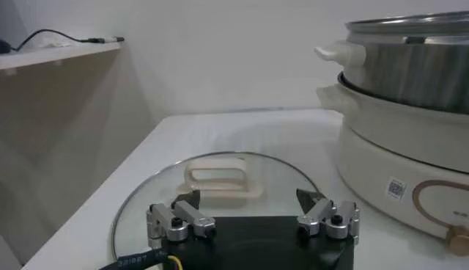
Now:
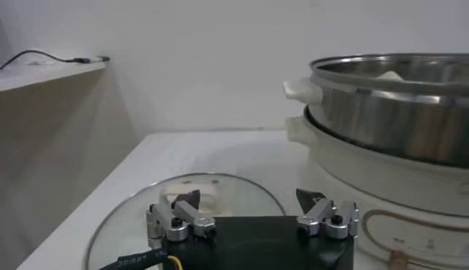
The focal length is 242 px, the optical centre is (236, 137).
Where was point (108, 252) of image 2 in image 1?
[135, 231]
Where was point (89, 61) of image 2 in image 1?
[104, 41]
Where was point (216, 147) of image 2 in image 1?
[237, 127]
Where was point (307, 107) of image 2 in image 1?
[342, 75]
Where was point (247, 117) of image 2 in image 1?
[267, 96]
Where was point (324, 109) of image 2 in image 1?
[366, 70]
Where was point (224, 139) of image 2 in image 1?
[244, 119]
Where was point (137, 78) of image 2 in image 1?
[152, 59]
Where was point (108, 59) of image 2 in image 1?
[123, 40]
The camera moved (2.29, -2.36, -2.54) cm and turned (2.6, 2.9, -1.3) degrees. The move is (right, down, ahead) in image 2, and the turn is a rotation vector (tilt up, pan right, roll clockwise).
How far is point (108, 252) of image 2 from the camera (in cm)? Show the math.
In image 1: (135, 231)
Lens distortion: small
With the camera's turn undone = (135, 231) rotated by (-2.6, -2.9, 1.3) degrees = (116, 244)
Shift in x = 116 - 108 = 8 px, too small to triangulate
Depth by eye: about 32.5 cm
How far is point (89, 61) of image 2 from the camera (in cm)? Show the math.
In image 1: (104, 41)
Lens distortion: small
With the camera's turn undone = (104, 41) rotated by (-2.6, -2.9, 1.3) degrees = (92, 48)
Shift in y = 48 - 61 = -13 px
Pixels from centre = 48 - 137 = -89 px
Depth = (focal length * move down - pixels from centre * move ahead) / shift = (242 * (-2.36) - (-89) * (-2.54)) / (-13) = (-571.12 - 226.06) / (-13) = -797.18 / (-13) = 61.3 cm
